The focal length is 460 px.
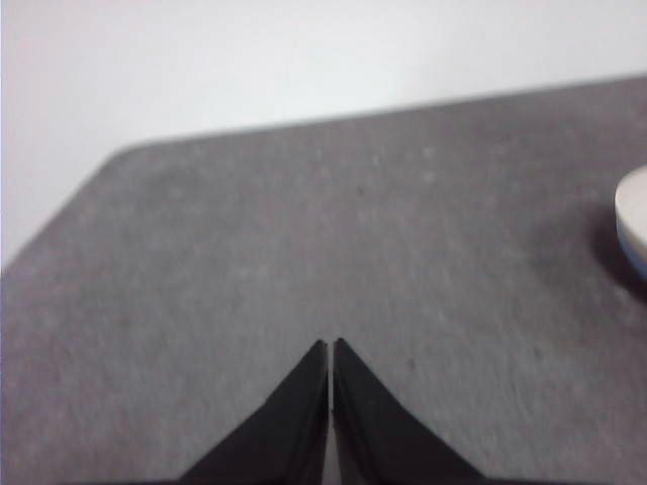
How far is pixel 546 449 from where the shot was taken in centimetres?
22.0

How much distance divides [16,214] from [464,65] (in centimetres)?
72.7

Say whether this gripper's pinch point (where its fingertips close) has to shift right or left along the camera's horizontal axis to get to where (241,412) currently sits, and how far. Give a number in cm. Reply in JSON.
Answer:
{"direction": "left", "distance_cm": 5.2}

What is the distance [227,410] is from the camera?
0.26 meters

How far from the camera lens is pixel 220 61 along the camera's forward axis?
648mm

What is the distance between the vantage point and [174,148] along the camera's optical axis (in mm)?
668

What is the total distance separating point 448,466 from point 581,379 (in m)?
0.22

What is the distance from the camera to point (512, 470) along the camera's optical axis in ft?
0.70

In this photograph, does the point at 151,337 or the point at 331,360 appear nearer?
the point at 331,360

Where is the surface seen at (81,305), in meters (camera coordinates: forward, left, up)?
(0.364, 0.197, -0.049)

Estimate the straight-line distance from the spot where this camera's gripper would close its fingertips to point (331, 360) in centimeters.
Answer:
16.4

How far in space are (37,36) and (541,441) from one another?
73.1 cm

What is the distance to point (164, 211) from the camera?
1.608 feet

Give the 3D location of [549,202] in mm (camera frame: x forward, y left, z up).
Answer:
(414, -196, 36)

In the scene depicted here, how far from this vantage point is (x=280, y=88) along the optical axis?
0.67m

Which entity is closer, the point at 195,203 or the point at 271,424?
the point at 271,424

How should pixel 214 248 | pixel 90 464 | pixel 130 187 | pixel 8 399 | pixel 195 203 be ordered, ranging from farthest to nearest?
pixel 130 187 → pixel 195 203 → pixel 214 248 → pixel 8 399 → pixel 90 464

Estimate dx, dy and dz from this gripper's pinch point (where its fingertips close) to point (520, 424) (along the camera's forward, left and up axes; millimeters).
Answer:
(110, -94, -62)

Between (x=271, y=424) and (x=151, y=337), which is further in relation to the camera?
(x=151, y=337)

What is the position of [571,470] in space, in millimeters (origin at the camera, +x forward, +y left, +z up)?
(210, -110, -104)

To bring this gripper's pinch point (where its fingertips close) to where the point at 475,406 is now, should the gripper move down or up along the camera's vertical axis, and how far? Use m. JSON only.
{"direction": "down", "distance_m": 0.057}

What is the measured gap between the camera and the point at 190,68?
650 millimetres

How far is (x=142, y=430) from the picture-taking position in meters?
0.26

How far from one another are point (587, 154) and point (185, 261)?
1.386 feet

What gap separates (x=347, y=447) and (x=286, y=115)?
0.65 metres

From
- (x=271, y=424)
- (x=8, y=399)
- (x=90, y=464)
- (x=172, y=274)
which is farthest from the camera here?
(x=172, y=274)

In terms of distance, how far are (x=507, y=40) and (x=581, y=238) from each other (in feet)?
1.40
